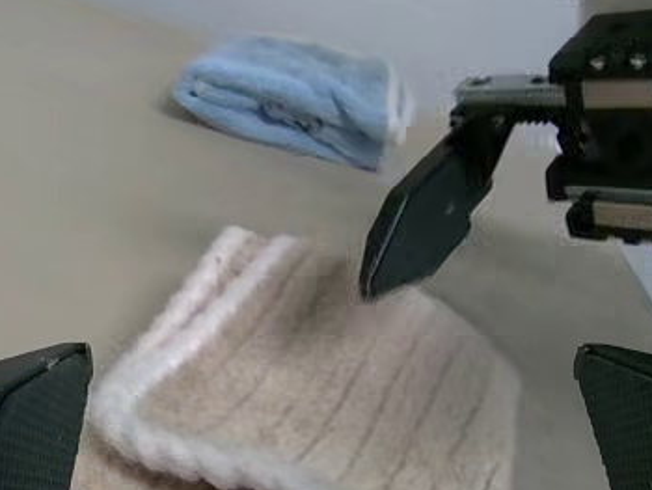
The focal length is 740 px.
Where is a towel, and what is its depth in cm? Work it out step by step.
Position in the image: (334, 105)
Edges: (189, 66), (409, 124)
Span in pixels = √((409 − 189)² + (124 − 66)²) = 228 px
Actual span ≈ 14.5 cm
Depth = focal length × actual span / span in pixels = 740 × 14.5 / 228 = 47.1 cm
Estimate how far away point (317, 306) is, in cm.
25.7
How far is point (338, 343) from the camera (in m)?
0.244
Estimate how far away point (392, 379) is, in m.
0.236
